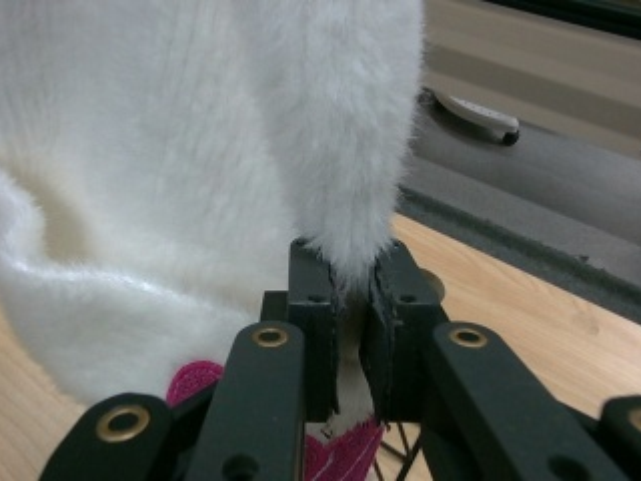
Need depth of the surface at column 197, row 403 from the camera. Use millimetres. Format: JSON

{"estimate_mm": 65}

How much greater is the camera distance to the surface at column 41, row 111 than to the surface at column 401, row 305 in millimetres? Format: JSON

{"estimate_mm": 82}

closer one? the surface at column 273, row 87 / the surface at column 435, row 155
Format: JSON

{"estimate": "surface at column 273, row 87"}

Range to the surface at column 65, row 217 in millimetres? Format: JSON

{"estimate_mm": 170}

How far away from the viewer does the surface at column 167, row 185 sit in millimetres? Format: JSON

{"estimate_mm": 153}

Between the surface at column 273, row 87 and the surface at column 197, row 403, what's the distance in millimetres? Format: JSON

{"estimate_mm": 67}

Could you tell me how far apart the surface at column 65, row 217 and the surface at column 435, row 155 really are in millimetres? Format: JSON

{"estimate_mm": 1632}

